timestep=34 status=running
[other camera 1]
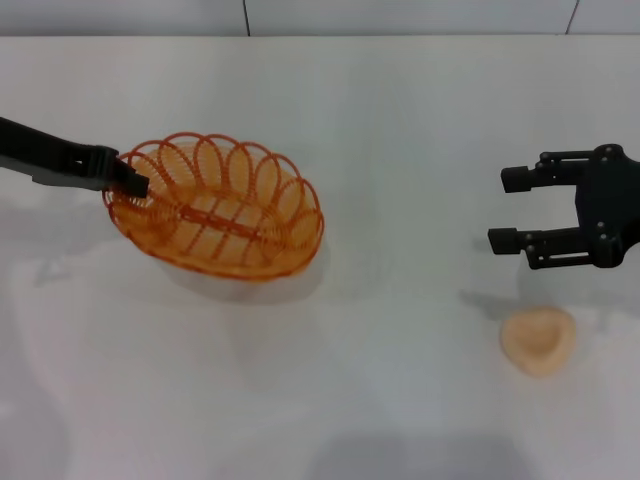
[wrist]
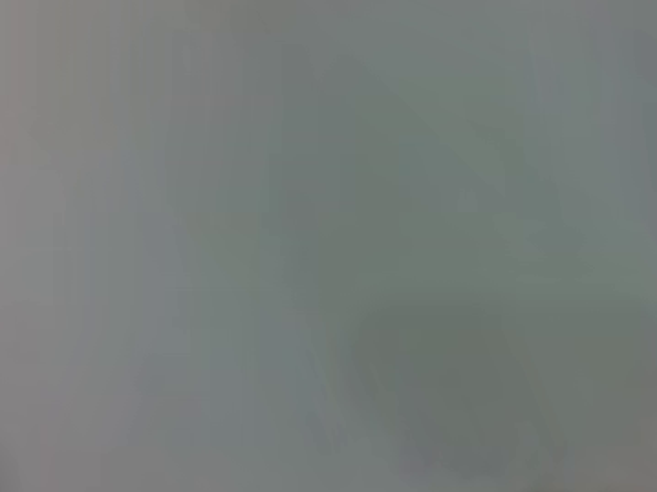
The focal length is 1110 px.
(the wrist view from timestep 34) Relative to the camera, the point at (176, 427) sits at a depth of 26.7 centimeters.
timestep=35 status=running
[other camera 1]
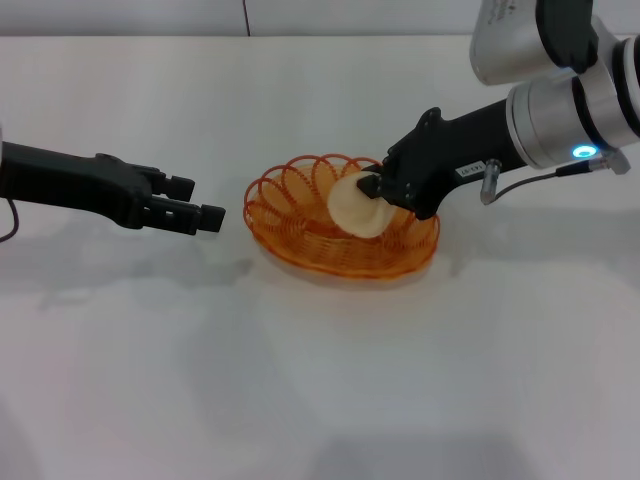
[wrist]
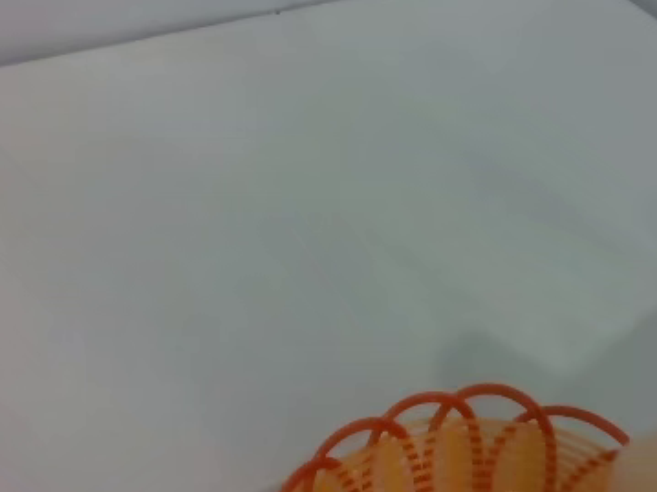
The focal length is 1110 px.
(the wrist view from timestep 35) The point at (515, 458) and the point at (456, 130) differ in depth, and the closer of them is the point at (515, 458).
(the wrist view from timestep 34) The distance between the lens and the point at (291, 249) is 30.5 centimeters.
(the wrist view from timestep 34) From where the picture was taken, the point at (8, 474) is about 24.6 centimeters away.
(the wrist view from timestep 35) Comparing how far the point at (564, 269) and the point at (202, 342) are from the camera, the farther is the point at (564, 269).
